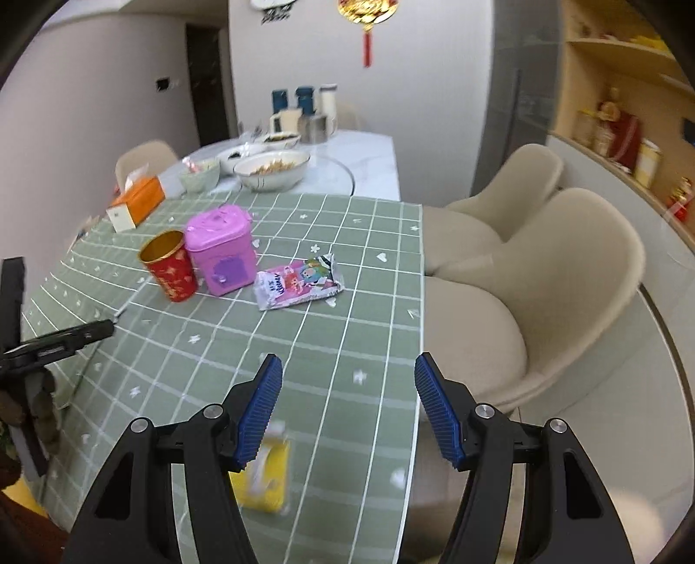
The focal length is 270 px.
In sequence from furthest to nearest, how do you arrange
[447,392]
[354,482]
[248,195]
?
[248,195], [354,482], [447,392]

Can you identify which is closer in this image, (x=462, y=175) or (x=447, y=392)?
(x=447, y=392)

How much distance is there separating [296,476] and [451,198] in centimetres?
211.3

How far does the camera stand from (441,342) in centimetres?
68.2

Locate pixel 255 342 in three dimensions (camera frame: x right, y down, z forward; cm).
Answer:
(-10.3, 5.6, 28.1)

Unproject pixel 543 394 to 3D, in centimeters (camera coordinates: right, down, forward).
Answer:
(70.4, 37.0, 72.9)

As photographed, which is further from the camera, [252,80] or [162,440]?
[252,80]

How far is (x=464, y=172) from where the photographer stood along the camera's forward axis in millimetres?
1732

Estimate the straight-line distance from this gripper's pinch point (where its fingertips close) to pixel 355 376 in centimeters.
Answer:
13.4

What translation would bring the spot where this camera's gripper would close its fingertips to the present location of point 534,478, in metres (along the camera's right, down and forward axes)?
(0.054, 0.019, -0.079)

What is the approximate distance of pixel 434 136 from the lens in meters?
1.586

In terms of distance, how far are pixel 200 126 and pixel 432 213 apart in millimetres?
3282

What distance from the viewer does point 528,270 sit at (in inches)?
25.02

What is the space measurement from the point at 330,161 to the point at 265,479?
74.2 centimetres

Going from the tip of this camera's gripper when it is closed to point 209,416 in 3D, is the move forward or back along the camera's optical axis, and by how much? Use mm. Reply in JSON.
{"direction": "back", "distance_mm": 60}

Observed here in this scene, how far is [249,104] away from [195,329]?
1.979 meters

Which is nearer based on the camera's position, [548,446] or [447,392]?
[548,446]

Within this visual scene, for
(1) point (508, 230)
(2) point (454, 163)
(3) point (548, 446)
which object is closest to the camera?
(3) point (548, 446)

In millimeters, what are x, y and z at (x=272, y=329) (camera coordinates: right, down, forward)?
(-86, 43, 293)

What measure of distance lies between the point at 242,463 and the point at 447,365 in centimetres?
65.2

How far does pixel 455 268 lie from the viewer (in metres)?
0.848

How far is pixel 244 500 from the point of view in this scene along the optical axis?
0.146 meters

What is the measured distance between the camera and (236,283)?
0.326m

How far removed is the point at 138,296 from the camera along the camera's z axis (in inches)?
12.83

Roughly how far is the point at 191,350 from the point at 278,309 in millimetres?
118

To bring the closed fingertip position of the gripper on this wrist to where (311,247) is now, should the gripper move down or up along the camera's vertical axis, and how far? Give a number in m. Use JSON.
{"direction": "up", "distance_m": 0.103}

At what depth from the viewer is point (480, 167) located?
1567mm
